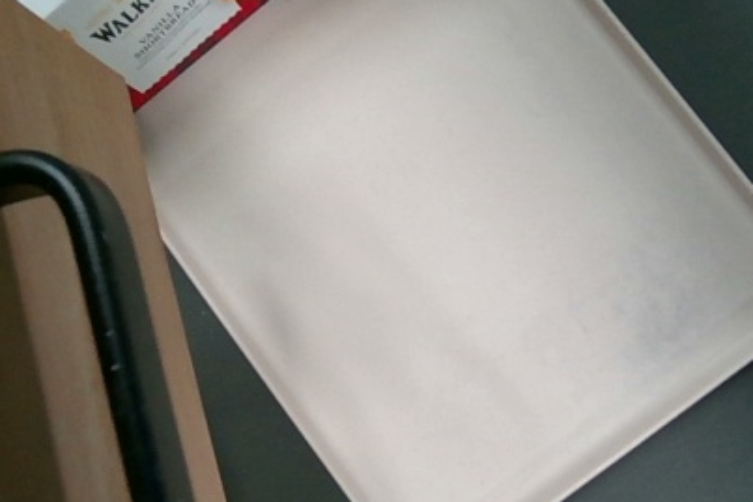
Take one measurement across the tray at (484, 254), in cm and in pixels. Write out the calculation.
True span ~ 27.0 cm
Edge pixels: (254, 365), (644, 54)
Apparent span = sqrt((644 - 254)**2 + (365 - 54)**2) = 499 px
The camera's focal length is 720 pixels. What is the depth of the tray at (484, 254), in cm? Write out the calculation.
Distance from the camera = focal length * true span / apparent span = 720 * 27.0 / 499 = 39.0 cm
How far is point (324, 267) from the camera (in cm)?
39.9
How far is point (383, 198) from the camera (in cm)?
39.6
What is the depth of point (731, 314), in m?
0.38
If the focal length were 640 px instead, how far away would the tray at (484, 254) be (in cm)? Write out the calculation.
Distance from the camera = focal length * true span / apparent span = 640 * 27.0 / 499 = 34.6 cm
